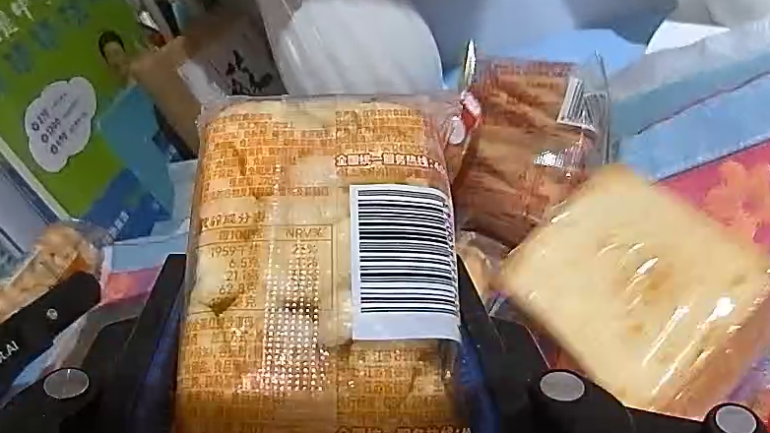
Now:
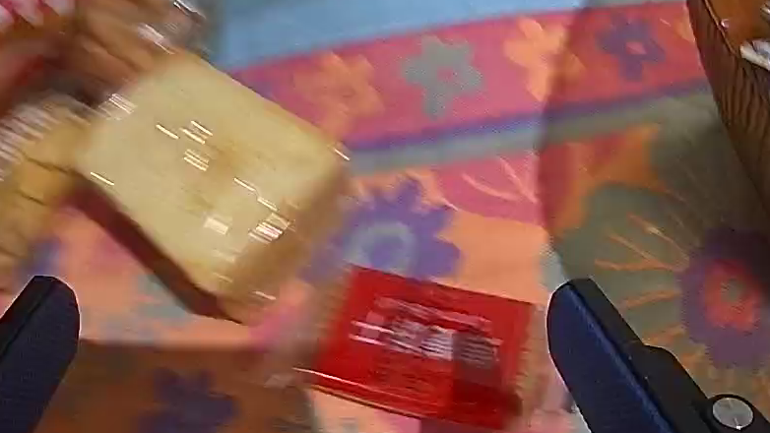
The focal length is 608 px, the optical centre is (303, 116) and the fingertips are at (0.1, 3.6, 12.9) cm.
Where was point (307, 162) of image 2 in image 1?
[742, 280]
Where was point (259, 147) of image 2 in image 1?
[694, 267]
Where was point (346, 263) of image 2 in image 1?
[769, 381]
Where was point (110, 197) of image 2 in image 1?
[548, 331]
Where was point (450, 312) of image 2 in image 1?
out of view
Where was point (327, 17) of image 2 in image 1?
[722, 122]
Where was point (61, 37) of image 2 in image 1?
[453, 170]
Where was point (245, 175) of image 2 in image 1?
[682, 298]
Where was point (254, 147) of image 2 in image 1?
[689, 267]
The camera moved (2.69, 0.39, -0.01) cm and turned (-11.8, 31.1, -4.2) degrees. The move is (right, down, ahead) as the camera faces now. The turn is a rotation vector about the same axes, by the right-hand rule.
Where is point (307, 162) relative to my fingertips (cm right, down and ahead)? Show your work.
Same point in image 1: (742, 280)
Lens distortion: too large to triangulate
Estimated depth ≈ 16.1 cm
Right of the camera = (x - centre x) × depth / focal length = (307 - 303) × 16.1 / 608 = 0.1 cm
Down from the camera = (y - centre y) × depth / focal length = (162 - 116) × 16.1 / 608 = 1.2 cm
From the fingertips = (right, down, depth) - fingertips = (0.1, 1.2, 16.1) - (0.1, 3.6, 12.9) = (0.0, -2.4, 3.2) cm
Would the fingertips close on that exact spot? no
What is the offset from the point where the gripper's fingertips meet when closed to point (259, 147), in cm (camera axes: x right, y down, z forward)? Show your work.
Same point in image 1: (694, 267)
Lens distortion: too large to triangulate
Estimated depth ≈ 16.7 cm
Right of the camera = (x - centre x) × depth / focal length = (259 - 303) × 16.7 / 608 = -1.2 cm
Down from the camera = (y - centre y) × depth / focal length = (147 - 116) × 16.7 / 608 = 0.9 cm
From the fingertips = (right, down, depth) - fingertips = (-1.2, 0.9, 16.7) - (0.1, 3.6, 12.9) = (-1.3, -2.7, 3.8) cm
Would the fingertips close on that exact spot? no
